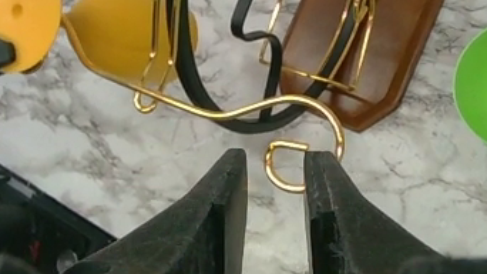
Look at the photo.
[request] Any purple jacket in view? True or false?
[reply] false
[request] Align with the rack at [386, 7]: left or right?
[reply] right
